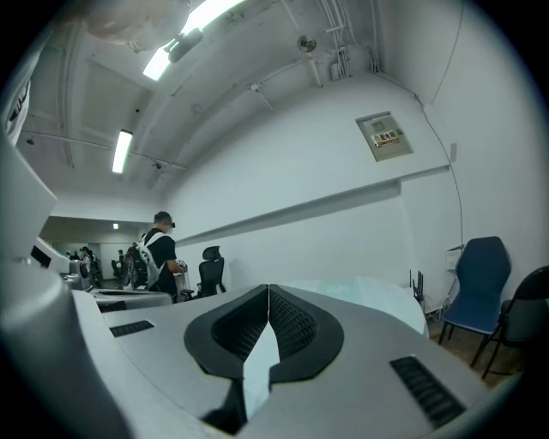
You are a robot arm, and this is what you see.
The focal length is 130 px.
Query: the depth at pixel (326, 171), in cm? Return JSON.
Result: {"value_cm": 116.5}
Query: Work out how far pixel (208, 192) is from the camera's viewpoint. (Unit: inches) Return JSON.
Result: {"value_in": 79.0}
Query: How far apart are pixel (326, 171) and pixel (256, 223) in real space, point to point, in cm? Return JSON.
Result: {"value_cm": 104.1}
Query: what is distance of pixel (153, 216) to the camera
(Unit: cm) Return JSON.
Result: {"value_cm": 285.9}
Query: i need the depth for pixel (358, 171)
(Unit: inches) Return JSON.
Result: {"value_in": 40.3}
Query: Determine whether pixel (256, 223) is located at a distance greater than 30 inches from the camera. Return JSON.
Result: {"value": true}
